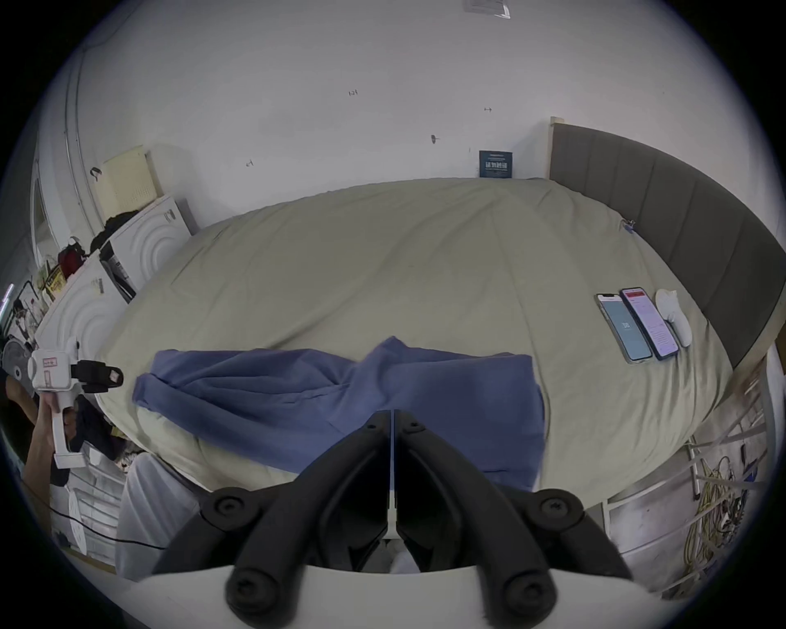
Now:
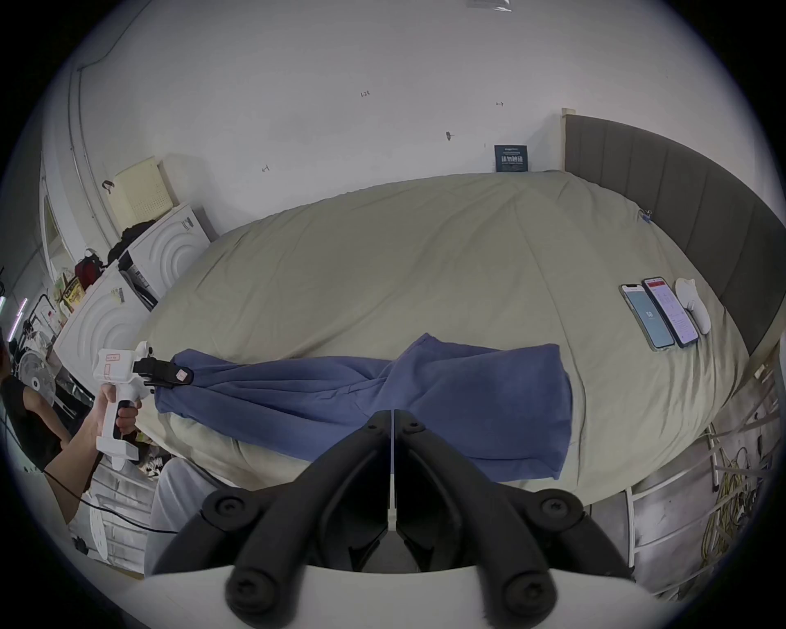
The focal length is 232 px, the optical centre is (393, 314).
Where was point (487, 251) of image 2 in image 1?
[458, 255]
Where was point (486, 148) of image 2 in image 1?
[470, 153]
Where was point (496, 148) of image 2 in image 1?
[481, 153]
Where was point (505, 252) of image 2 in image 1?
[477, 257]
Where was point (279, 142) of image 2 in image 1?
[264, 137]
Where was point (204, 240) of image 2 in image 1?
[185, 233]
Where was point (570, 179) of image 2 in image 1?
[553, 187]
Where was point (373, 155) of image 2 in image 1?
[356, 155]
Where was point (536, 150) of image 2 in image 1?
[521, 157]
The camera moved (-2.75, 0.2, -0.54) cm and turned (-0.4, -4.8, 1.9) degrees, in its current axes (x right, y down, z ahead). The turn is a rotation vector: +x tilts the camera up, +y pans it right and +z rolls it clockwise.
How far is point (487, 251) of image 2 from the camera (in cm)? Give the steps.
Same point in image 1: (458, 255)
Lens distortion: small
Corrected for the turn = (458, 255) rotated by (0.4, 4.8, -1.9) degrees = (478, 249)
Shift in x = 478 − 487 = -9 px, too small to triangulate
Estimated depth ≈ 43.3 cm
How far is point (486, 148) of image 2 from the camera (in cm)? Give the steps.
Same point in image 1: (470, 153)
Lens distortion: too large to triangulate
Estimated depth ≈ 89.0 cm
